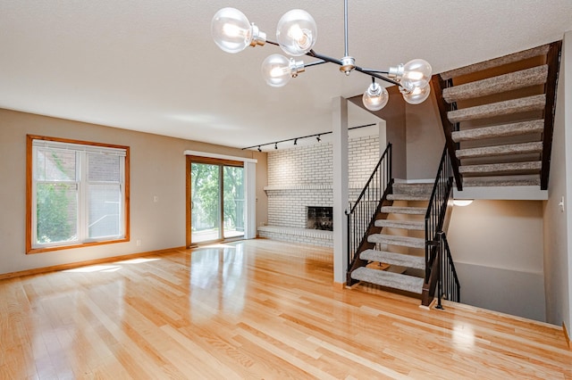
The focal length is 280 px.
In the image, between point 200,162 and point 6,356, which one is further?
point 200,162

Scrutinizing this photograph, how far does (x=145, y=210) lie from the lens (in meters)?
5.67

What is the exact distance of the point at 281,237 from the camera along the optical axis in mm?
7426

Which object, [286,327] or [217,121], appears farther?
[217,121]

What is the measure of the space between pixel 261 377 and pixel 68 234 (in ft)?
14.9

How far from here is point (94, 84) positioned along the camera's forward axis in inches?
127

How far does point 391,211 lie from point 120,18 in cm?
388

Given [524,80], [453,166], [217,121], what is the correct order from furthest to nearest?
[217,121] → [453,166] → [524,80]

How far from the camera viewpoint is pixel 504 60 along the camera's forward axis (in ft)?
8.99

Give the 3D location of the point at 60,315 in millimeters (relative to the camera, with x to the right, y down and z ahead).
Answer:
(-2306, 1283, 2881)

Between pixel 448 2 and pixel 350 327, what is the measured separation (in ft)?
8.74

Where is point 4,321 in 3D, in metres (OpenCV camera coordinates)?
(-2.73, 1.28, 2.74)

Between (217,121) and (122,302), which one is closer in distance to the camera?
(122,302)

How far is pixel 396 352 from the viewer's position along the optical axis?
2.19 metres

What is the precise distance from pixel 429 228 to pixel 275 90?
256 cm

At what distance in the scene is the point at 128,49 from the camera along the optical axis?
247cm

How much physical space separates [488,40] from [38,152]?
6043mm

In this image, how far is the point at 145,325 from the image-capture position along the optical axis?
2652 millimetres

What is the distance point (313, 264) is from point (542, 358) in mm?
3178

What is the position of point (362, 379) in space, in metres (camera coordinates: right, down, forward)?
(0.51, 1.26, 1.88)

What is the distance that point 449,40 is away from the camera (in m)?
2.35

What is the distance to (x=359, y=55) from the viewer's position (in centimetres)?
263

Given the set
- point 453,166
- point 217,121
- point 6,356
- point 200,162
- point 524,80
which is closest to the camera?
point 6,356
